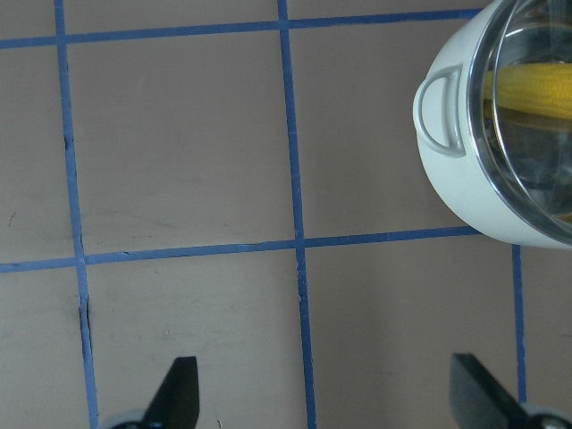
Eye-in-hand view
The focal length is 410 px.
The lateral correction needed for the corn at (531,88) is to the right.
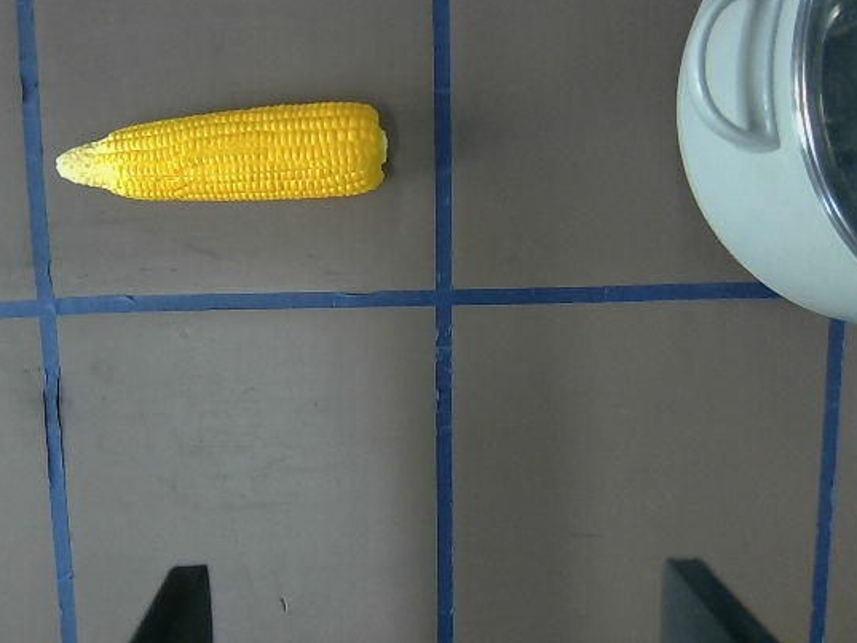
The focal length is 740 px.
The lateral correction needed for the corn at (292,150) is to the left.
